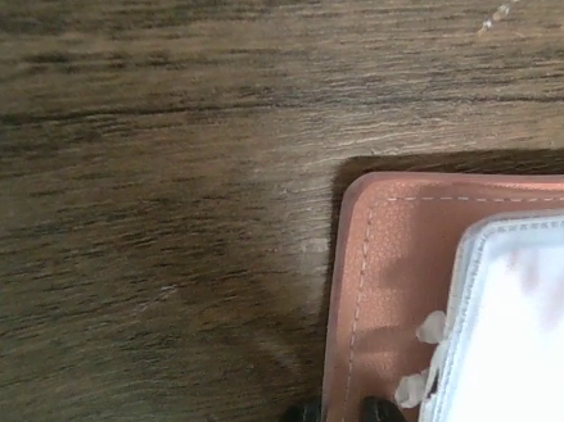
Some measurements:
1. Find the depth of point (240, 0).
6.3 centimeters
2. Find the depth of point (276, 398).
8.9 centimeters
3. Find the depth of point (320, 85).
6.9 centimeters
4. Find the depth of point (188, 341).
8.0 centimeters
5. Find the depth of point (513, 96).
7.6 centimeters
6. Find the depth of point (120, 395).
8.1 centimeters
